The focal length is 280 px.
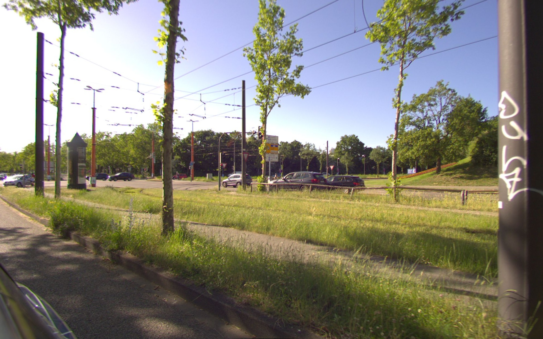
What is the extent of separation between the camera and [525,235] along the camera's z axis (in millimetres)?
6071

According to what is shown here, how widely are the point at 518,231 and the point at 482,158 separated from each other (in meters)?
33.2

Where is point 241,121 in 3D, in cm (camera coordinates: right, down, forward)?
(-194, -352, 2151)

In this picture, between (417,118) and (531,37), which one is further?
(417,118)

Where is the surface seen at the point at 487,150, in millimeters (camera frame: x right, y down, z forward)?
(25457, -1975, 32678)

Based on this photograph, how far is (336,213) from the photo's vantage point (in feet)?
31.3

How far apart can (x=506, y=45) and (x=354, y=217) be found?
714cm

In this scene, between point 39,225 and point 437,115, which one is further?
point 437,115

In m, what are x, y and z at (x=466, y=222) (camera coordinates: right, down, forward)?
(5.13, 1.34, 7.26)

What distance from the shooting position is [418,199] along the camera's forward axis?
13091mm

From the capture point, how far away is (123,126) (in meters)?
21.9

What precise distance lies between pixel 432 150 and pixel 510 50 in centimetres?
3662

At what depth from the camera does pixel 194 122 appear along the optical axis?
2360 inches

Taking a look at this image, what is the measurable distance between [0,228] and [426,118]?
39.5 m

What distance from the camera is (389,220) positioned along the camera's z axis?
823cm

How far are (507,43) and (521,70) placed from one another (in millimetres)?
233

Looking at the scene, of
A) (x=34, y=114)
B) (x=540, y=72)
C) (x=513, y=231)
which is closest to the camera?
(x=540, y=72)

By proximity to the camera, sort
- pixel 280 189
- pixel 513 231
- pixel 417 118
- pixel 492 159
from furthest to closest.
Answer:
pixel 417 118 → pixel 492 159 → pixel 280 189 → pixel 513 231

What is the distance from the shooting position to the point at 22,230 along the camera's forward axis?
765cm

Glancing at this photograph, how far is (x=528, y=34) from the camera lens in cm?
193

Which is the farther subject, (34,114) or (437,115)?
(437,115)

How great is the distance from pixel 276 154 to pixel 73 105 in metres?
24.3

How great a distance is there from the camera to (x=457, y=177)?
3315 cm
